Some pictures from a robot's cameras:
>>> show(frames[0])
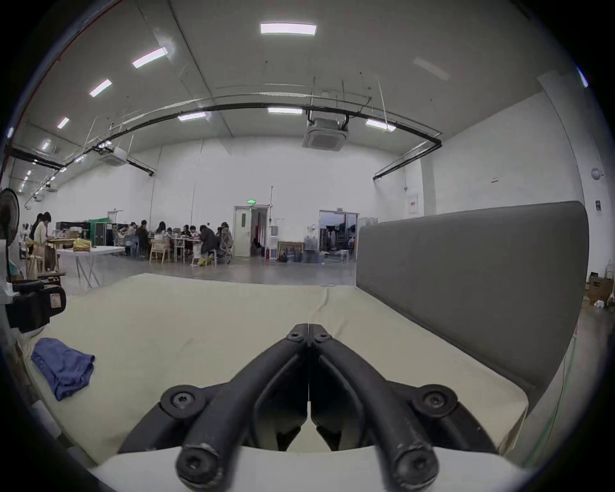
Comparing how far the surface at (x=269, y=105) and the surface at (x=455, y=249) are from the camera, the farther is the surface at (x=269, y=105).
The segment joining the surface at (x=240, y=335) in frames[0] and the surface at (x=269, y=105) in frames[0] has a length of 422.3 centimetres.
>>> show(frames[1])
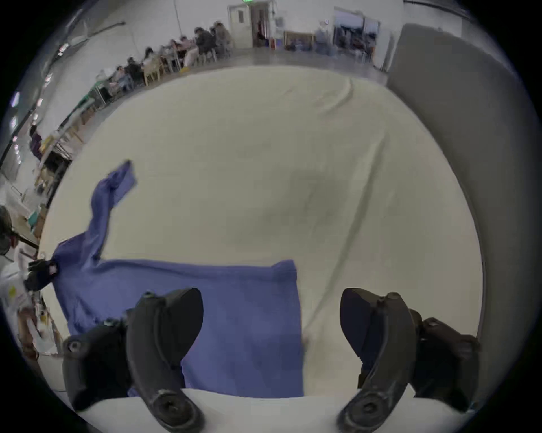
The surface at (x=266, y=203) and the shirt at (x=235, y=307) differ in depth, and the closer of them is the shirt at (x=235, y=307).
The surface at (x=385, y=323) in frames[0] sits 74.5 centimetres from the camera.
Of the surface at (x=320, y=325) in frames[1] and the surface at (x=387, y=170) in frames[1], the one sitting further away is the surface at (x=387, y=170) in frames[1].
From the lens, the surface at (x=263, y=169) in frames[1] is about 27.2 centimetres away.
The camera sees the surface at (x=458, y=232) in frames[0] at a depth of 51.5 centimetres.
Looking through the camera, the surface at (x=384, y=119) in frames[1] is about 35.6 centimetres away.
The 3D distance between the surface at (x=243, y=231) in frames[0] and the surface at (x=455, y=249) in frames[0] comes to 722.6 centimetres.
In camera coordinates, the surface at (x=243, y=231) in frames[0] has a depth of 701.1 centimetres.
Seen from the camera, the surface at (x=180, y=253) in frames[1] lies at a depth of 21.3 centimetres.
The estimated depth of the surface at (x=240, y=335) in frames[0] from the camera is 61.3 centimetres.
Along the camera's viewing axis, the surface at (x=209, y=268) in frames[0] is 440.5 centimetres out.
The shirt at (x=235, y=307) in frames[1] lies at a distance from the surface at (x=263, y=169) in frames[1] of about 22.1 centimetres.
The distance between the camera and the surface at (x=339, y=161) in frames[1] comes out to 27.5 centimetres.
